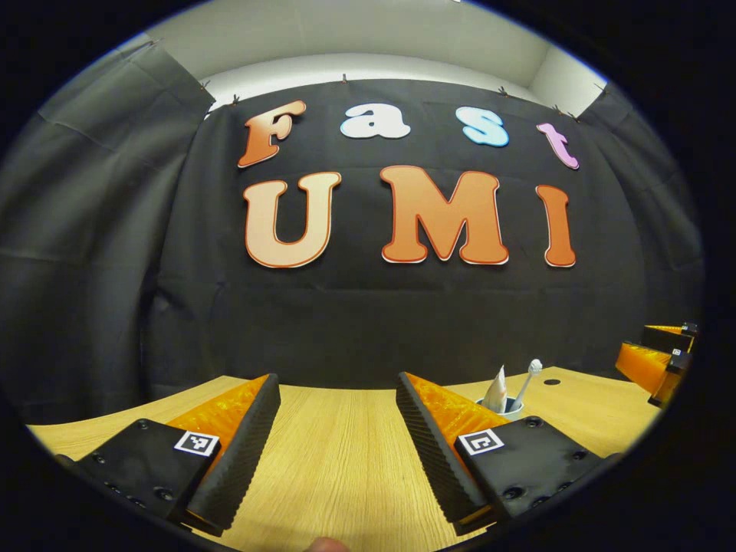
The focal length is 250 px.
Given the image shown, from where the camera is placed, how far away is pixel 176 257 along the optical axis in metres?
0.456

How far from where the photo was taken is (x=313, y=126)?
487 millimetres

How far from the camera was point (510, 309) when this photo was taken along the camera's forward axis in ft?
1.450

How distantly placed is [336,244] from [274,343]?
27.4cm

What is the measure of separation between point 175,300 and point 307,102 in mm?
682

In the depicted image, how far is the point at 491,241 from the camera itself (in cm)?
44.8

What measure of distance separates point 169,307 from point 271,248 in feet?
1.061

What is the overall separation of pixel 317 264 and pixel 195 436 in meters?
0.444

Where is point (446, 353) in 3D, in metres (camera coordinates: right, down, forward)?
(0.157, 0.169, 0.440)

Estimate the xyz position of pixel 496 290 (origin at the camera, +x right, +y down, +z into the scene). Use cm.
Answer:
(26.1, 3.2, 44.8)

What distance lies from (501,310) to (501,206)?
0.241 meters

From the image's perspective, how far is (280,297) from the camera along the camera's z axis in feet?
1.613

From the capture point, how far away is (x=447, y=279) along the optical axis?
1.494 ft

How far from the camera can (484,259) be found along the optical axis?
1.472 feet

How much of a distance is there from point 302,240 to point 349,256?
105 mm

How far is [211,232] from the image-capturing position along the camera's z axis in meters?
0.496

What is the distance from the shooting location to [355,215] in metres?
0.480

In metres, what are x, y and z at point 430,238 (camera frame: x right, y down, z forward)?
(0.121, -0.082, 0.455)
